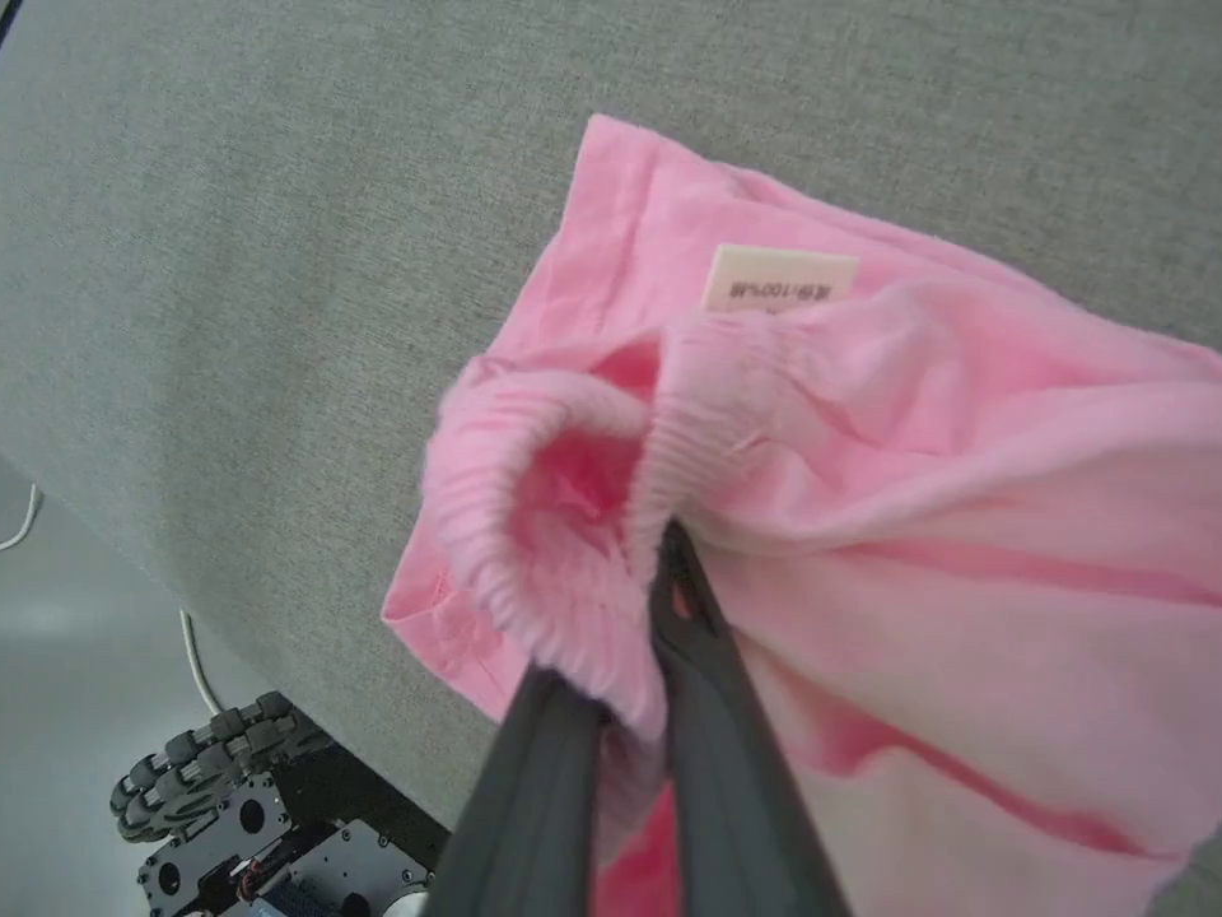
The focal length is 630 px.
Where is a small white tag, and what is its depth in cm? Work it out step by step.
Position in the image: (766, 278)
Edges: (709, 277), (851, 282)
Apparent size = √((851 - 709)² + (282 - 277)²) = 142 px
True size ≈ 3.5 cm
Distance from the camera = focal length × true size / apparent size = 630 × 3.5 / 142 = 15.5 cm
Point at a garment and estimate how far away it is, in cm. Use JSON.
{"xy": [1021, 517], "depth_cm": 13.6}
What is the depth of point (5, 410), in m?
0.315
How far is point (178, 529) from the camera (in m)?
0.260
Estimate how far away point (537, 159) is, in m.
0.197
